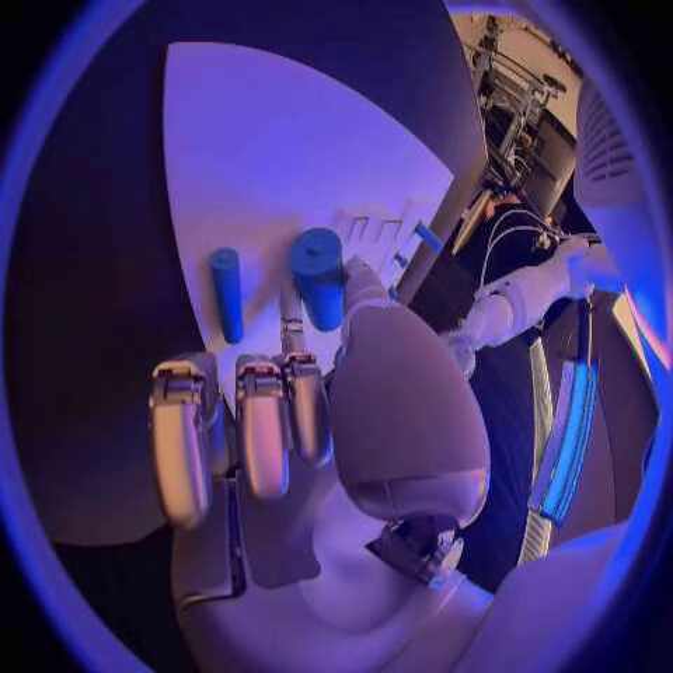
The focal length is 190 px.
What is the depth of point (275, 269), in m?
0.12
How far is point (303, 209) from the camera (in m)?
0.11
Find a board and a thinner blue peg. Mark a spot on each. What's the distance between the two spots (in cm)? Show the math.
Board: at (281, 140), depth ≈ 7.1 cm
Thinner blue peg: at (225, 293), depth ≈ 8.6 cm
Difference across the image ≈ 6.5 cm
Depth difference = 8.6 − 7.1 = 1.5 cm
Distance = √(difference across the image² + depth difference²) = √(6.5² + 1.5²) = 6.7 cm
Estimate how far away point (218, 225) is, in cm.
7.7
